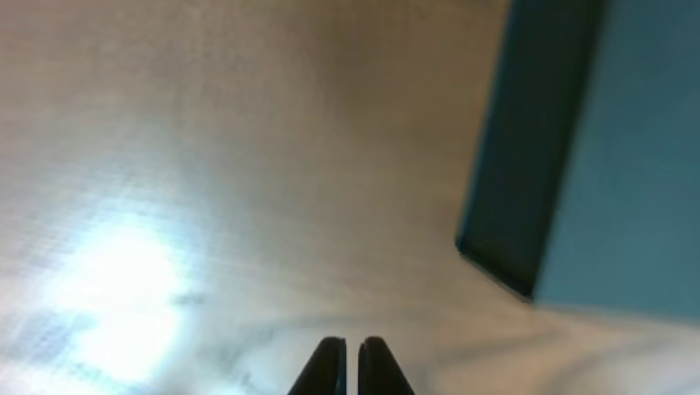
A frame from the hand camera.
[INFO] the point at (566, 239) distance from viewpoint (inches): 8
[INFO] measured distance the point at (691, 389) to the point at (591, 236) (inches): 9
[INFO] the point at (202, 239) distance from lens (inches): 10
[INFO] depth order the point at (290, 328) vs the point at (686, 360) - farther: point at (686, 360)
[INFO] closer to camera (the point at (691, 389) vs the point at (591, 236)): point at (591, 236)
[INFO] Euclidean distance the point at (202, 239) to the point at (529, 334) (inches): 8
